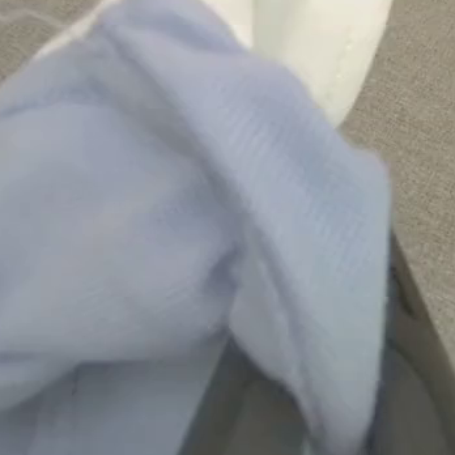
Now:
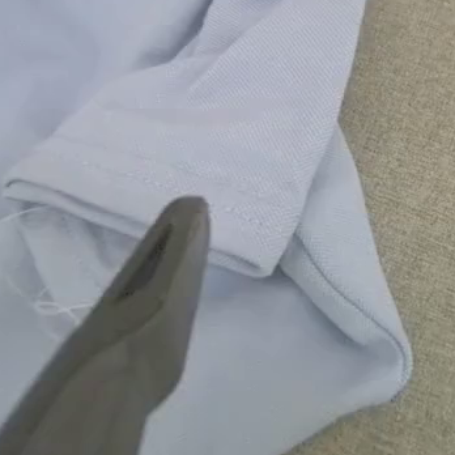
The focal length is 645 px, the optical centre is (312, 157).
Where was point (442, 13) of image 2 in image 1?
[397, 134]
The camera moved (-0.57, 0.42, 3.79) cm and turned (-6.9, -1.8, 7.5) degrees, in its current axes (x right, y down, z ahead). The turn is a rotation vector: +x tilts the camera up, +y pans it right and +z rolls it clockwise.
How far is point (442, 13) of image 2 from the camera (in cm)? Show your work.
Same point in image 1: (397, 134)
Lens distortion: small
With the camera's turn undone = (397, 134) rotated by (6.9, 1.8, -7.5) degrees = (410, 43)
Parallax in x = 410 - 442 = -32 px
Pixels from centre = 410 - 312 = 98 px
Depth = (focal length * move right - pixels from centre * move ahead) / parallax = (645 * (-0.57) - 98 * 3.79) / (-32) = (-367.65 - 371.42) / (-32) = -739.07 / (-32) = 23.1 cm
